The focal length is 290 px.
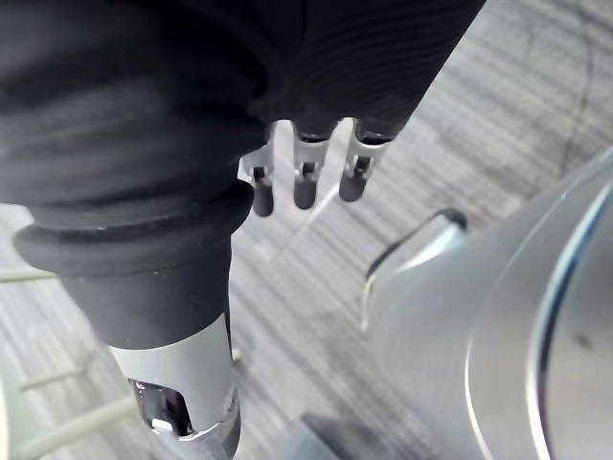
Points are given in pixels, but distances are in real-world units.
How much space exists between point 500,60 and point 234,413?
63.1cm

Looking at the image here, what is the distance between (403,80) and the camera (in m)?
0.08

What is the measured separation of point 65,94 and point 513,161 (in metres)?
0.59

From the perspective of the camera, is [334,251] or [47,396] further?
[47,396]

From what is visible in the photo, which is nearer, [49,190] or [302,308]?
[49,190]

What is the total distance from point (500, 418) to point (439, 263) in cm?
9.9

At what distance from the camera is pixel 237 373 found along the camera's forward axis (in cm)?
69.0

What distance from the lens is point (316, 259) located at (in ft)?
1.98

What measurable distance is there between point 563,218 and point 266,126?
165 millimetres

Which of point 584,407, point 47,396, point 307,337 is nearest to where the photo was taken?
point 584,407

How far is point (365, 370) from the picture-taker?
569 mm

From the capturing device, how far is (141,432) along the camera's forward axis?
78.1 cm

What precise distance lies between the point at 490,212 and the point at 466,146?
0.393 ft

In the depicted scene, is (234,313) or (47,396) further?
(47,396)

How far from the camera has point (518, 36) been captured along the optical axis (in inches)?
18.16

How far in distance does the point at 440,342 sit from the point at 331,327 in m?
0.41

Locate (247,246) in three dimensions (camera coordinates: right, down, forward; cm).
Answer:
(-11.8, 1.2, 66.7)

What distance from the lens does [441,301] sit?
0.537ft

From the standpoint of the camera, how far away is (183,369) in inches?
2.44

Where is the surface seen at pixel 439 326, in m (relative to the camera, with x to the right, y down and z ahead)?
(0.081, 0.049, 0.165)

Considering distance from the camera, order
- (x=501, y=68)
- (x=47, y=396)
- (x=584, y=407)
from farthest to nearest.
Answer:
(x=47, y=396), (x=501, y=68), (x=584, y=407)

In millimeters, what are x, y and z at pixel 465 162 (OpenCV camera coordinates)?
(286, -136, 496)

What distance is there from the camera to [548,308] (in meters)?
0.13
